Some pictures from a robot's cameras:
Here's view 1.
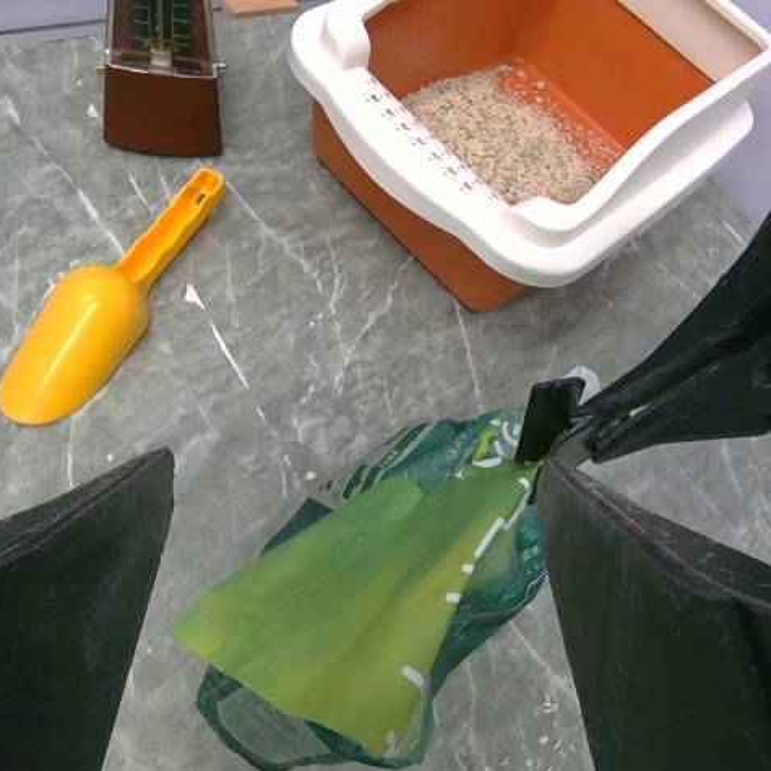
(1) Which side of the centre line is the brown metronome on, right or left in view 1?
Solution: Left
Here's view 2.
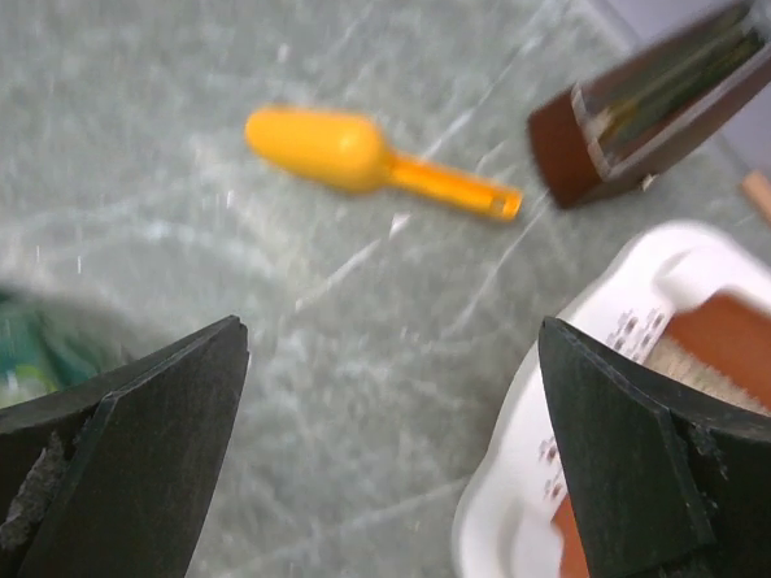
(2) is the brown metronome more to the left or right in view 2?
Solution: Right
